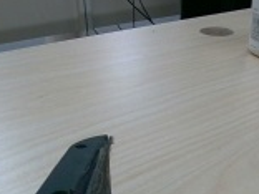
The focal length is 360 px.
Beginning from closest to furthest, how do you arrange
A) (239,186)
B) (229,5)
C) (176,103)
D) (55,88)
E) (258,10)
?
(239,186)
(176,103)
(55,88)
(258,10)
(229,5)

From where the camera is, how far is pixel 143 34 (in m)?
0.51

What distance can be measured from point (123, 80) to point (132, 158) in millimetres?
134

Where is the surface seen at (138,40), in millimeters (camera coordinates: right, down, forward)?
(13, -72, 479)

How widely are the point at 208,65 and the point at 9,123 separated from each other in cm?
21.4

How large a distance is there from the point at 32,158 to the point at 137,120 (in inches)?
3.33

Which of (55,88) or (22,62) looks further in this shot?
(22,62)

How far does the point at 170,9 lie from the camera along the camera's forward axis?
6.186 ft

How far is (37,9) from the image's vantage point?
1.55 m

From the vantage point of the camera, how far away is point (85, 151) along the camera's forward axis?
91 mm

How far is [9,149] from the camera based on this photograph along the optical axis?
258mm

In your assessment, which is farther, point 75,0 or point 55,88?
point 75,0

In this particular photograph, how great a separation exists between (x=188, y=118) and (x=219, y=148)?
4.8 cm

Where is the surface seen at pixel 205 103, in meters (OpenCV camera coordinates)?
(0.066, 0.006, 0.309)

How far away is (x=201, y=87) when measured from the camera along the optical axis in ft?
1.11

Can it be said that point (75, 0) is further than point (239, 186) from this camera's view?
Yes

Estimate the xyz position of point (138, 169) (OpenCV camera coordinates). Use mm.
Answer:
(6, 47, 229)

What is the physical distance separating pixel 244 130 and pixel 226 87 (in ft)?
0.27

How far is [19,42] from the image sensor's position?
61.38 inches

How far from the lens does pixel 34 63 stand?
411mm

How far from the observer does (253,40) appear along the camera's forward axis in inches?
16.17

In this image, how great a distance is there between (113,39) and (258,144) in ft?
0.95

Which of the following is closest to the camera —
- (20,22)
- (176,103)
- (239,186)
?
(239,186)
